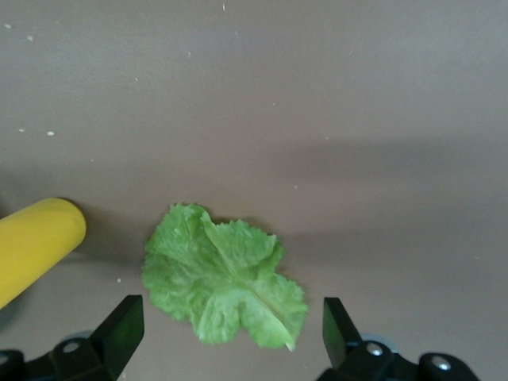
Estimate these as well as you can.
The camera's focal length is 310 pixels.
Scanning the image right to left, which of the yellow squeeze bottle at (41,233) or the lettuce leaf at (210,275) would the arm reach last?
the yellow squeeze bottle

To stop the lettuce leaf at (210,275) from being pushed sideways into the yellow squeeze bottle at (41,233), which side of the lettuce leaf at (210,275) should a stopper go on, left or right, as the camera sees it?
left

